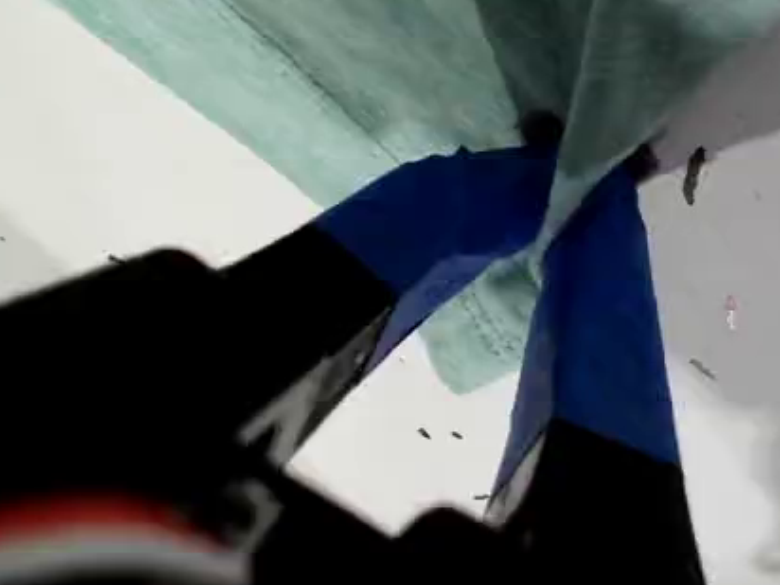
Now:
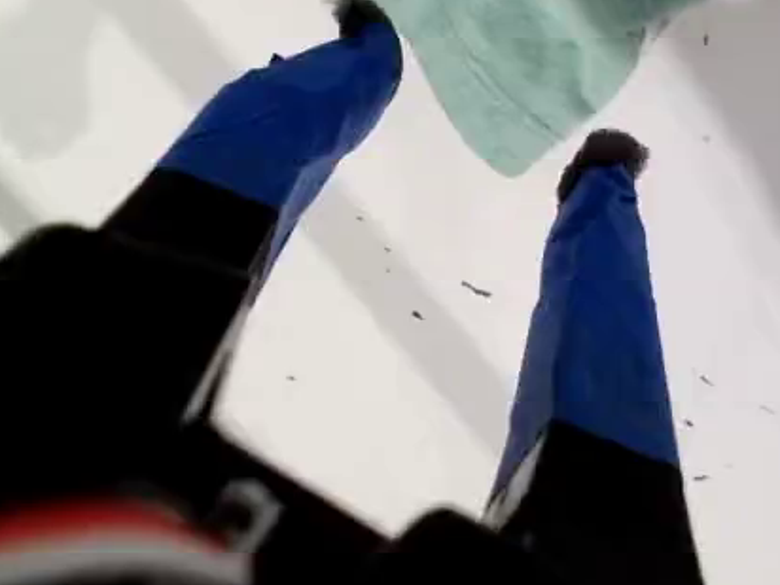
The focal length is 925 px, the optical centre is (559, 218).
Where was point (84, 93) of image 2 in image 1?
out of view
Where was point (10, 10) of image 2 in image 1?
out of view
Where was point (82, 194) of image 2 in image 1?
out of view
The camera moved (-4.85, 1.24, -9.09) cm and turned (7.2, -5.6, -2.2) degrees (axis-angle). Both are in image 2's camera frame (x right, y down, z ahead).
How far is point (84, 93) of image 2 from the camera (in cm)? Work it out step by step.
In image 1: out of view, so can't triangulate
Depth by eye ≈ 31.8 cm
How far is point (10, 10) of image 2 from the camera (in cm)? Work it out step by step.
In image 1: out of view, so can't triangulate
Depth by eye ≈ 30.8 cm
